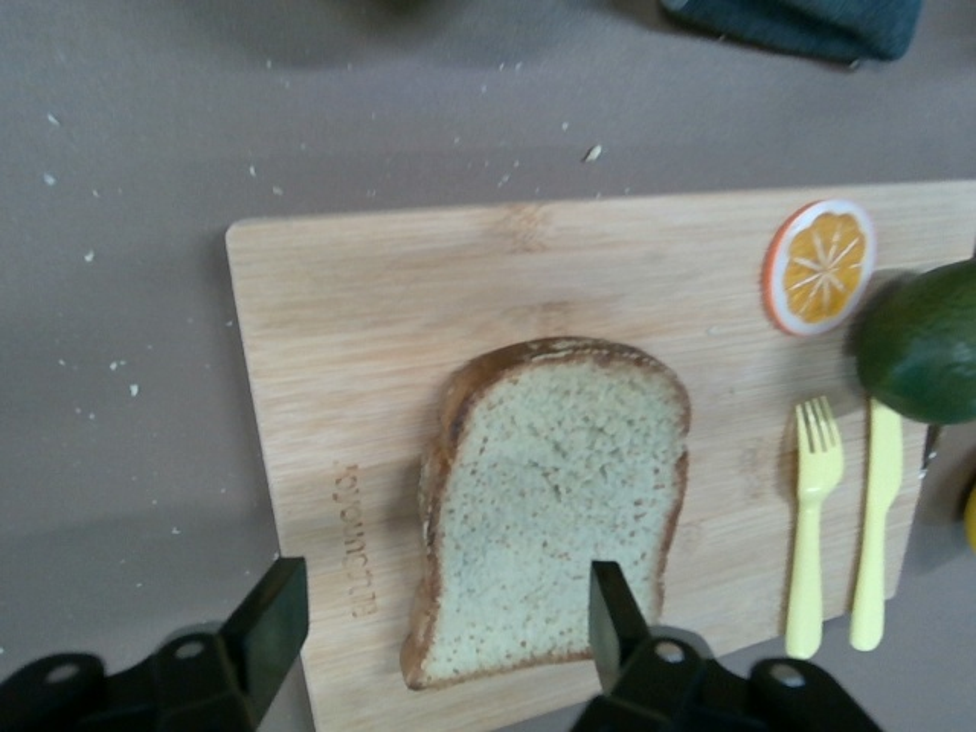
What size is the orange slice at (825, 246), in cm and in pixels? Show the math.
Physical size ≈ 5.8 cm
Edges: (790, 331), (846, 200)
Size in the image = √((846 − 790)² + (331 − 200)²) = 142 px
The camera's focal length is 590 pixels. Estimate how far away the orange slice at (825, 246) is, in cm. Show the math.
Depth = focal length × physical size / size in the image = 590 × 5.8 / 142 = 24.1 cm
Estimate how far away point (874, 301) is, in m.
0.266
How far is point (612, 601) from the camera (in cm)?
12.9
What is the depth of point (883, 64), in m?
0.251
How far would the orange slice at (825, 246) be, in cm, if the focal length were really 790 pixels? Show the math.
Depth = focal length × physical size / size in the image = 790 × 5.8 / 142 = 32.3 cm
